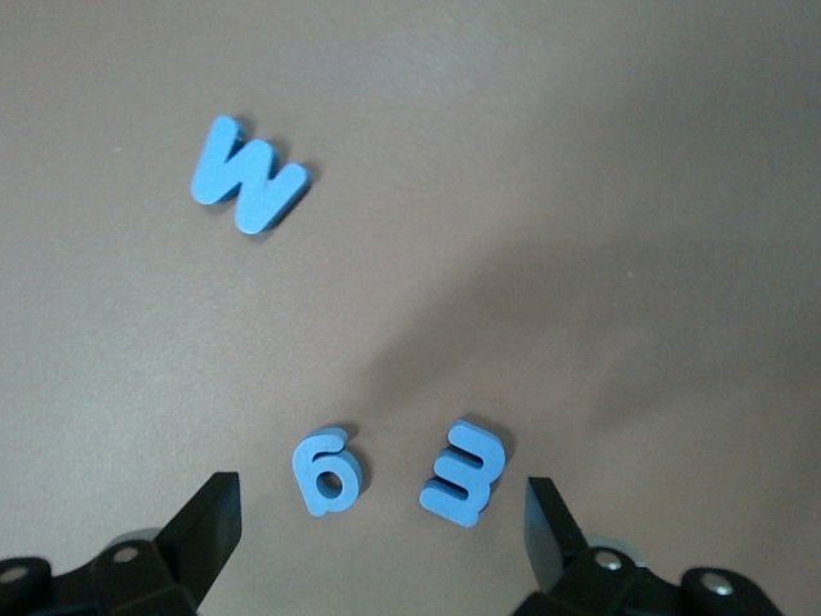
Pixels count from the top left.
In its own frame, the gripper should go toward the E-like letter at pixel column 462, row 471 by 1.1 inches right and 0.0 inches up.
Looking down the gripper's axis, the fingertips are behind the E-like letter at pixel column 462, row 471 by 0.9 inches.
